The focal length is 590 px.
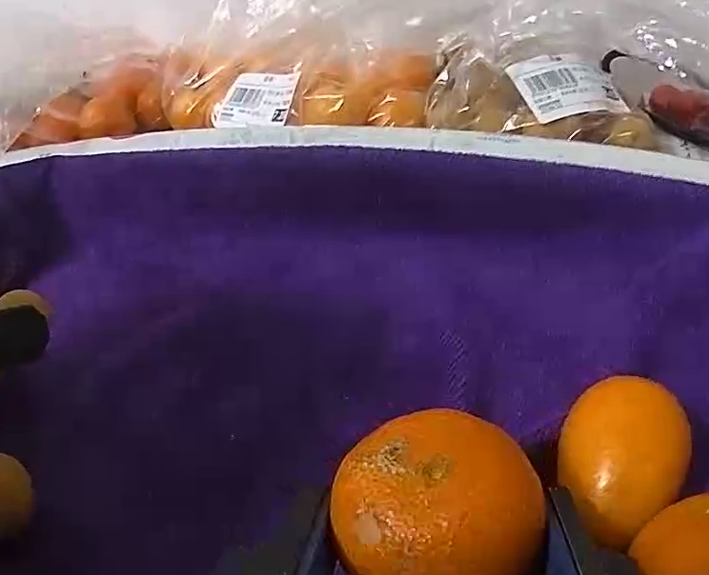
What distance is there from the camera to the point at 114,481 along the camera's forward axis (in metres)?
0.15

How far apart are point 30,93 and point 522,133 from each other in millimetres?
281

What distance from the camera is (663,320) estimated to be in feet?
0.51

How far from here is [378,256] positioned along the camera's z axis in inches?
8.30

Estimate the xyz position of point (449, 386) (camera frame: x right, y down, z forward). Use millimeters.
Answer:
(26, 27, 159)

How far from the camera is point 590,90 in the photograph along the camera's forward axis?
0.24 meters

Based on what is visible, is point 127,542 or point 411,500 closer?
point 411,500

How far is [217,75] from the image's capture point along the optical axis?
0.34 metres

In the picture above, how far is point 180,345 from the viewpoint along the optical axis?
0.19 meters

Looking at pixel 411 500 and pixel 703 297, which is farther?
pixel 703 297

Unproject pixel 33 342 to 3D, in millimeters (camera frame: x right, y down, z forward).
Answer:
(-103, 14, 167)

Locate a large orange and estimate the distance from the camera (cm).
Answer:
[437,511], 9.1 cm

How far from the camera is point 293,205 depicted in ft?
0.75

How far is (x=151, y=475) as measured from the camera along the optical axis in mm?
155

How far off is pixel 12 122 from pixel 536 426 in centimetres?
32.6

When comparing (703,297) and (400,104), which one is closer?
(703,297)

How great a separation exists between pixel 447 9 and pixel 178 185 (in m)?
0.17

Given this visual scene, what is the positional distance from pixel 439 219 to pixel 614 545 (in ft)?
0.43
